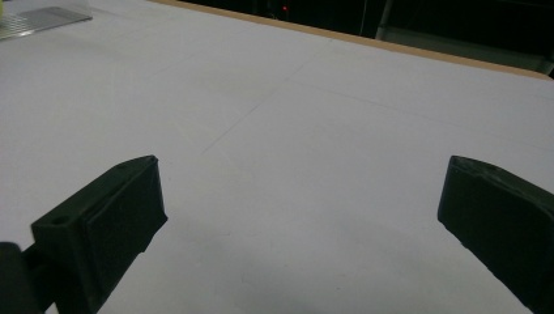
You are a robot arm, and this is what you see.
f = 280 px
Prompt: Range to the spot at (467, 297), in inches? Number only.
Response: 5.2

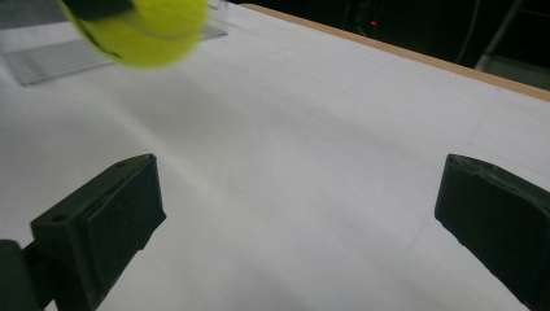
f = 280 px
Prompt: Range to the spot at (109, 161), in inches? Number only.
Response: 7.5

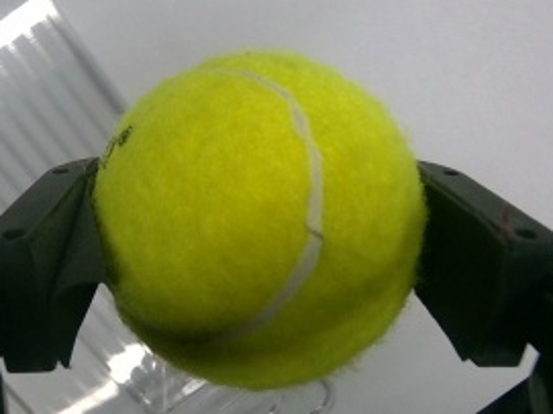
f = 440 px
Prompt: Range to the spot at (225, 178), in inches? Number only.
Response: 3.1

